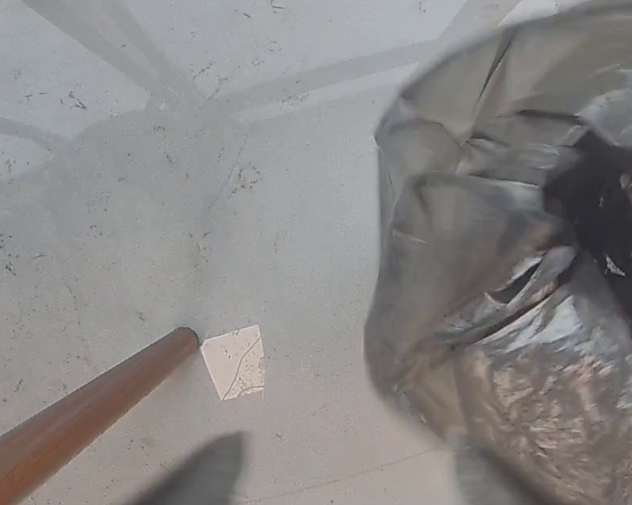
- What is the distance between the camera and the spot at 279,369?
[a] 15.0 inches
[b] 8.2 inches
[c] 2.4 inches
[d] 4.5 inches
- a
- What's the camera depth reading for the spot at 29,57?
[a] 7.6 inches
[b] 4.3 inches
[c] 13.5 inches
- c
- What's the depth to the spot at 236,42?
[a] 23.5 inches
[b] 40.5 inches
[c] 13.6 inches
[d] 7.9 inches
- c
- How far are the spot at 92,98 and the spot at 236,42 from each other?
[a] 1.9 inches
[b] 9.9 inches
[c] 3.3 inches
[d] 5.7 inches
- d
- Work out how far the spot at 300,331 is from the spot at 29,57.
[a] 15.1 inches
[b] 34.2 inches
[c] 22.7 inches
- a
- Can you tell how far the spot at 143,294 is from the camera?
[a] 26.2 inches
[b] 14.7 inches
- b
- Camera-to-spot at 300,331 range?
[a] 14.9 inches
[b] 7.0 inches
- a
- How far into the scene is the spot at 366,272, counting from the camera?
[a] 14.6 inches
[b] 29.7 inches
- a
